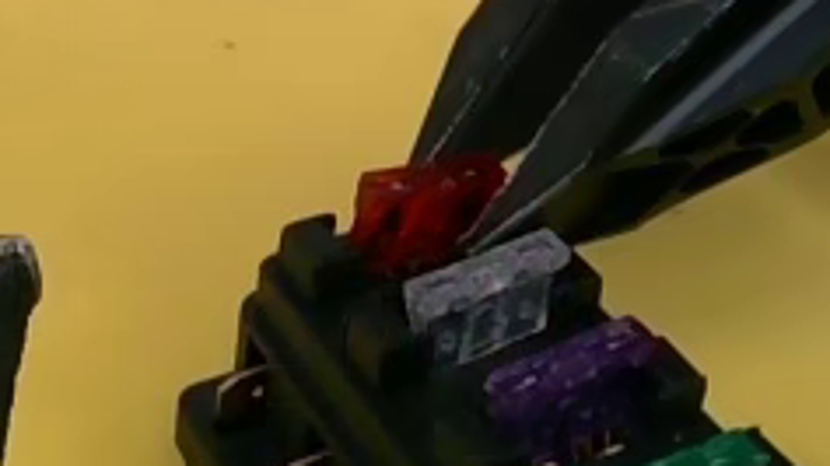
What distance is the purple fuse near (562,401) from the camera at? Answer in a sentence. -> The distance between the lens and the purple fuse near (562,401) is 140 mm.
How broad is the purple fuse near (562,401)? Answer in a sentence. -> The true width of the purple fuse near (562,401) is 11 mm.
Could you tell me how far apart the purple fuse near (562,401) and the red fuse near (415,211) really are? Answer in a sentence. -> The straight-line distance between the purple fuse near (562,401) and the red fuse near (415,211) is 29 mm.
